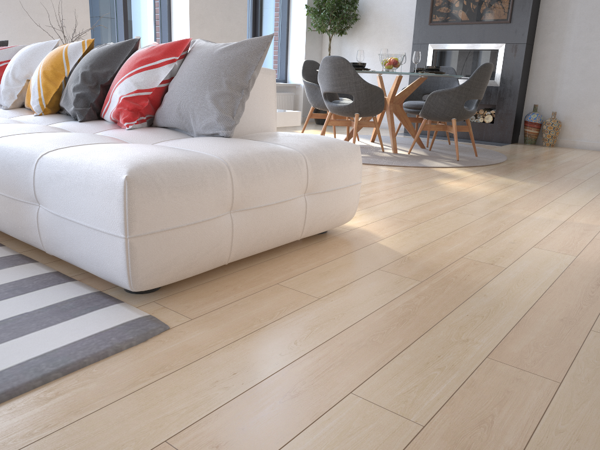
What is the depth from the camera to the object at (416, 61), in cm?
524.6
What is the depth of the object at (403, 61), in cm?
557.4
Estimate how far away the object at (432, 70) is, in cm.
502.1
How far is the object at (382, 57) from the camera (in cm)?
509.1
